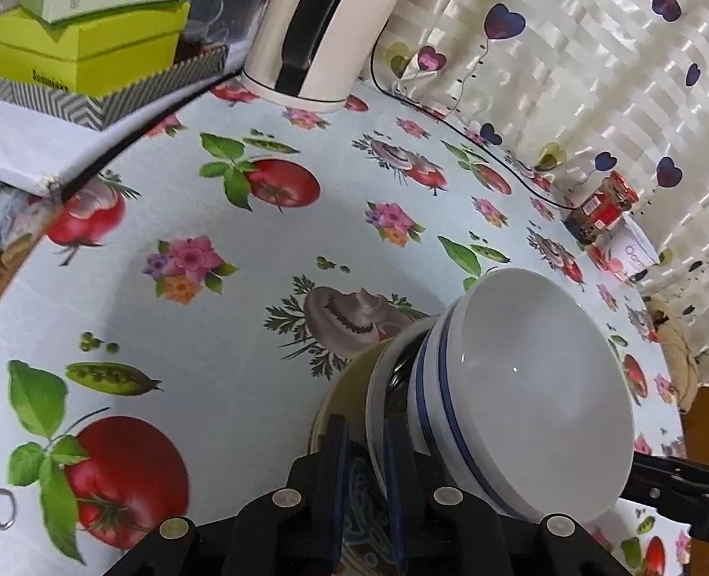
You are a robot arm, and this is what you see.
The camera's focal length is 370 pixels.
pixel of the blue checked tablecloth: blue checked tablecloth not visible
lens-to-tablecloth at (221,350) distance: 19.5 cm
